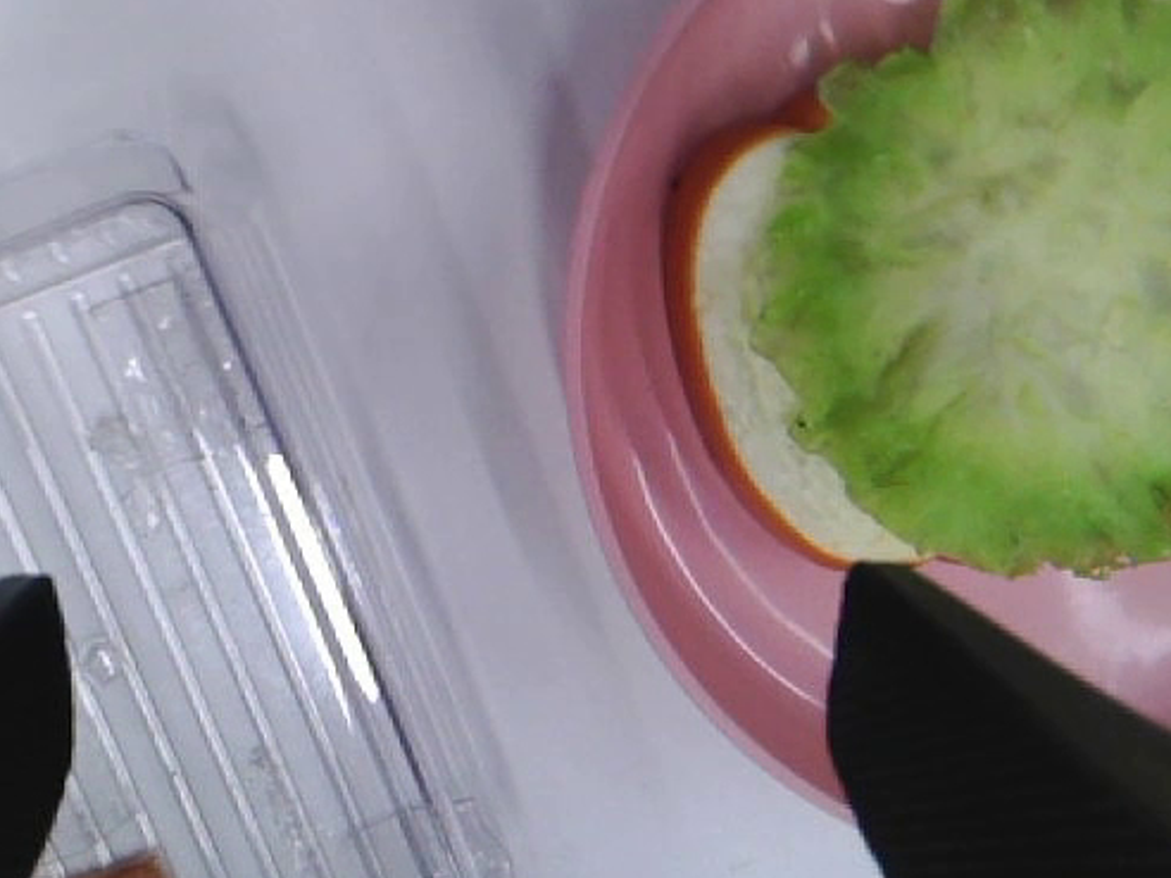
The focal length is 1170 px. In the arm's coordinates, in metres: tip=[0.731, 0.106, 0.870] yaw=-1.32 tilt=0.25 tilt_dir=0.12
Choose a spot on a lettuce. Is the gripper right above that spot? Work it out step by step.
Lettuce: at (986, 324)
Spot straight below the gripper: (414, 415)
Gap right in the image ~ 0.109 m
Gap up in the image ~ 0.024 m
Image right, in the arm's axes = (cos(yaw), sin(yaw)) = (cos(-1.32), sin(-1.32)) = (0.248, -0.969)
Image up, in the arm's axes = (-sin(yaw), cos(yaw)) = (0.969, 0.248)
Move = gap right * image right + gap up * image up = 0.109 * (0.248, -0.969) + 0.024 * (0.969, 0.248) = (0.050, -0.100) m
Goal = tip + move = (0.731, 0.106) + (0.050, -0.100) = (0.781, 0.006) m
Distance to move = sqrt(0.050**2 + (-0.100)**2) = 0.112 m
Lined up (within 0.02 m)? 0.112 >= 0.02, so no
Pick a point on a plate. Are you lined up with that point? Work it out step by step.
Plate: at (641, 422)
Spot straight below the gripper: (414, 415)
Gap right in the image ~ 0.047 m
Gap up in the image ~ 0.001 m
Image right, in the arm's axes = (cos(yaw), sin(yaw)) = (cos(-1.32), sin(-1.32)) = (0.248, -0.969)
Image up, in the arm's axes = (-sin(yaw), cos(yaw)) = (0.969, 0.248)
Move = gap right * image right + gap up * image up = 0.047 * (0.248, -0.969) + 0.001 * (0.969, 0.248) = (0.013, -0.045) m
Goal = tip + move = (0.731, 0.106) + (0.013, -0.045) = (0.744, 0.061) m
Distance to move = sqrt(0.013**2 + (-0.045)**2) = 0.047 m
Lined up (within 0.02 m)? 0.047 >= 0.02, so no
